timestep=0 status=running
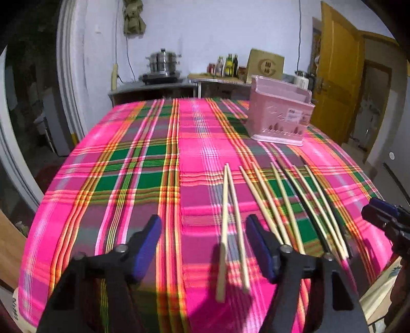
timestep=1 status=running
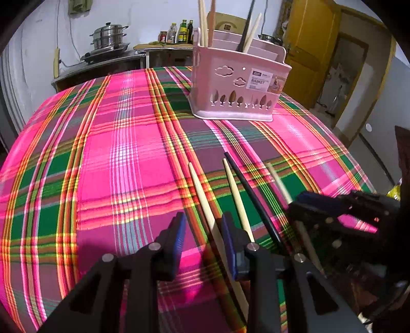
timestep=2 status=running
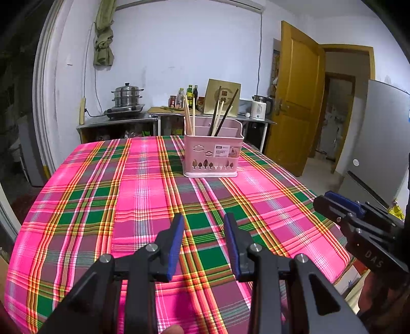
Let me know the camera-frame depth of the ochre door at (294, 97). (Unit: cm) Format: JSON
{"result_cm": 137}
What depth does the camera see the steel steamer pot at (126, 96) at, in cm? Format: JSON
{"result_cm": 113}
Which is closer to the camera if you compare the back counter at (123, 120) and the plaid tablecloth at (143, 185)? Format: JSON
{"result": "plaid tablecloth"}
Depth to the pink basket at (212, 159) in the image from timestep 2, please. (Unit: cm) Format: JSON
{"result_cm": 39}
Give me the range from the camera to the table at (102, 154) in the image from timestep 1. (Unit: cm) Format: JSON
{"result_cm": 16}
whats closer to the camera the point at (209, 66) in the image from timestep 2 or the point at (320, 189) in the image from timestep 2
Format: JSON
{"result": "point at (209, 66) in the image from timestep 2"}
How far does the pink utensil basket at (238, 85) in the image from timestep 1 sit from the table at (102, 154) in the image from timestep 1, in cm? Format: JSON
{"result_cm": 20}
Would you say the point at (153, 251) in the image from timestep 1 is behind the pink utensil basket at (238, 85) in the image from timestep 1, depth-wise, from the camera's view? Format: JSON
{"result": false}
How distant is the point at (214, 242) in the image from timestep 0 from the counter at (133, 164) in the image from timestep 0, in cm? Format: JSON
{"result_cm": 19}
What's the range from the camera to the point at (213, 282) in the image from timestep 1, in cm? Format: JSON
{"result_cm": 10}
